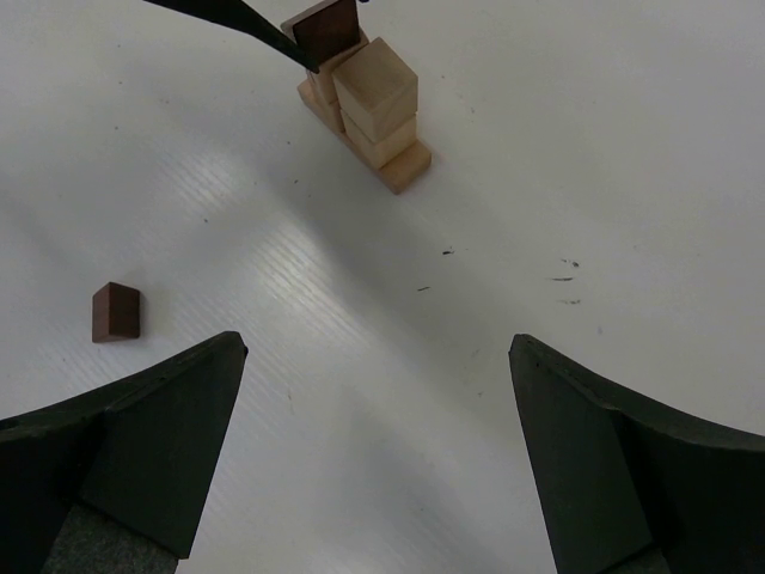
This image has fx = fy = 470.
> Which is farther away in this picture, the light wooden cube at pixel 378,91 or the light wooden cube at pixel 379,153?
light wooden cube at pixel 379,153
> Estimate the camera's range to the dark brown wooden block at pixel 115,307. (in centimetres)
26.1
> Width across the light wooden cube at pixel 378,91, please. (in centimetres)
3.7
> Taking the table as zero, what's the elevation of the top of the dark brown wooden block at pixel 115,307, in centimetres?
2.2
